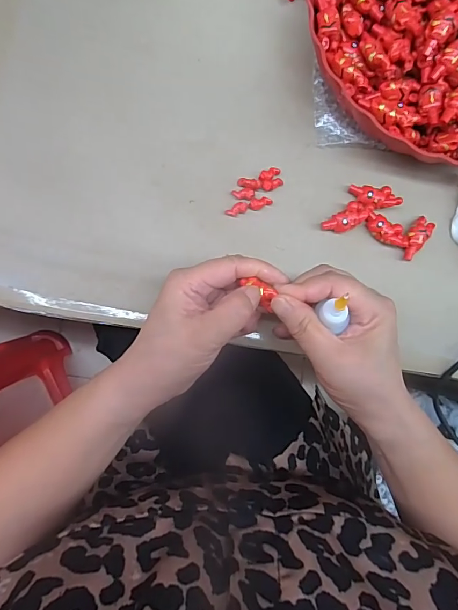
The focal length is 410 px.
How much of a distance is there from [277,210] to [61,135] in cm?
17.9

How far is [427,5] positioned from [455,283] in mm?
221

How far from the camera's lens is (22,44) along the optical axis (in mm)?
316

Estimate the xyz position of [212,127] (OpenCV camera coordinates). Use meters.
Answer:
(-0.013, -0.147, 0.325)

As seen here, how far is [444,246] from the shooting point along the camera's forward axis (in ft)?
1.11

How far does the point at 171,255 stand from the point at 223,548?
0.630 ft

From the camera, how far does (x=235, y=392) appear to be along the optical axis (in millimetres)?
425

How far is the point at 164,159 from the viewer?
322 millimetres

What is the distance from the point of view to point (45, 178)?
31.1 cm

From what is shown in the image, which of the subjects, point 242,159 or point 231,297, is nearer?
point 231,297

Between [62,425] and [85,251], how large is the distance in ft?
0.40

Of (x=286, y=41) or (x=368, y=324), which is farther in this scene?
(x=286, y=41)

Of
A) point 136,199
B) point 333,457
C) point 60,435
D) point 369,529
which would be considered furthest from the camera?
point 333,457

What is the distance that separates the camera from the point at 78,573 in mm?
218

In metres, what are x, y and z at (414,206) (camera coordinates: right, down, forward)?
(0.161, -0.086, 0.339)

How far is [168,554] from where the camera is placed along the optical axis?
0.740ft

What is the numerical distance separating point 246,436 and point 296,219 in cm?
21.8

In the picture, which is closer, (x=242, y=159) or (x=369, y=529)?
(x=369, y=529)

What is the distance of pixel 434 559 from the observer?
0.764 ft

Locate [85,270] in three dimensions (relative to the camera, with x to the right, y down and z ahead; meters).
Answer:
(-0.108, -0.027, 0.312)

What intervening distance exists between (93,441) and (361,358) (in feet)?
0.59

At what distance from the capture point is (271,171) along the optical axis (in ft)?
1.06

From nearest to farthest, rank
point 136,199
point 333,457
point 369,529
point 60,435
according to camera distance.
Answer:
1. point 369,529
2. point 60,435
3. point 136,199
4. point 333,457
